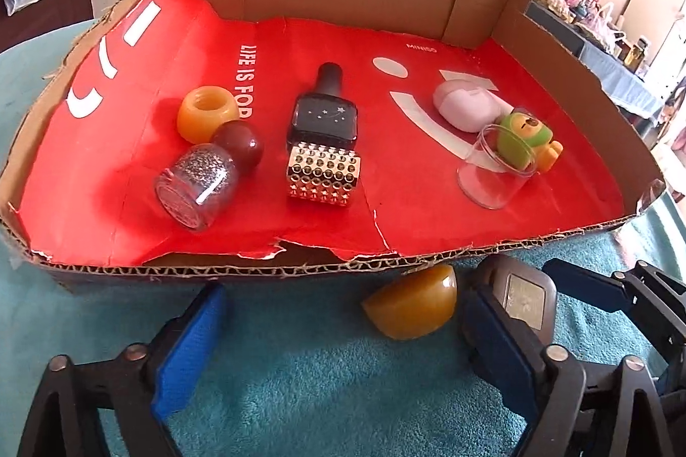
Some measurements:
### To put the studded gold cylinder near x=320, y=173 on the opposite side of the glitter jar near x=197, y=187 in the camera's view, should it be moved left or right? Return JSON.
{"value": "left"}

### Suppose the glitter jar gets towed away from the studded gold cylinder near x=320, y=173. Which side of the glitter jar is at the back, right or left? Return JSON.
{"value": "right"}

